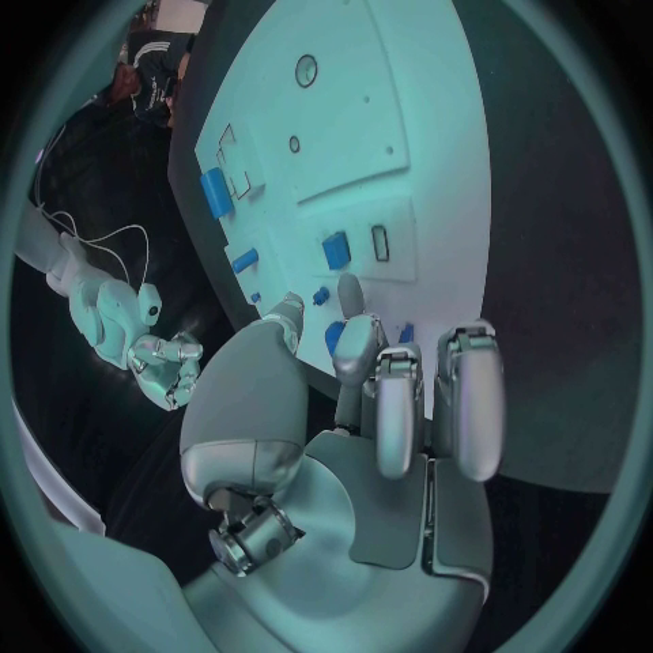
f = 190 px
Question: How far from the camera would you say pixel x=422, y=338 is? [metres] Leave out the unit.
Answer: 0.160

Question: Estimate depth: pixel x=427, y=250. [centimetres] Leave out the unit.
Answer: 11.9

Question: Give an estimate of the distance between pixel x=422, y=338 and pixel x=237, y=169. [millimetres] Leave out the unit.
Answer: 243

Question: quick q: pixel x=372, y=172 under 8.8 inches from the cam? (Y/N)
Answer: Y.

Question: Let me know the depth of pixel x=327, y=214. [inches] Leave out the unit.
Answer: 5.8

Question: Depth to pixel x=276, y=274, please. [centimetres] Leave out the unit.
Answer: 24.3

